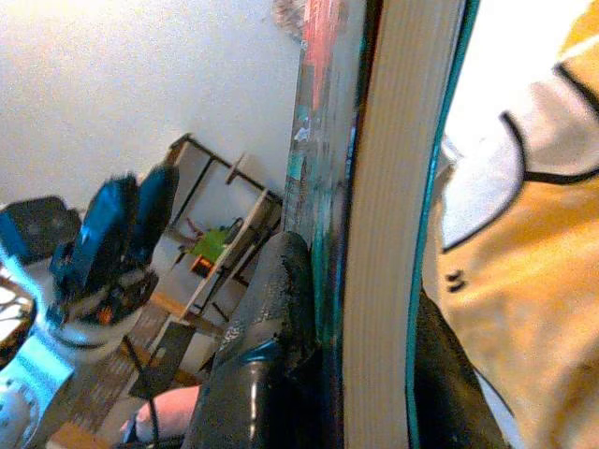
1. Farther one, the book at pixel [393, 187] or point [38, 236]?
I think point [38, 236].
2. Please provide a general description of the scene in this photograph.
A thick book with pale page edges is held between dark gripper fingers in the foreground. On the right is a yellow or orange surface with white and black shapes, and on the left are a blurred dark and white object and a shelf-like piece of furniture. A pale wall is visible in the background, and the view appears tilted.
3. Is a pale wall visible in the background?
Yes, it is.
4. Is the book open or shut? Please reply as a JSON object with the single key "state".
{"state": "shut"}
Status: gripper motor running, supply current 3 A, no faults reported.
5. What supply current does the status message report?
3 A
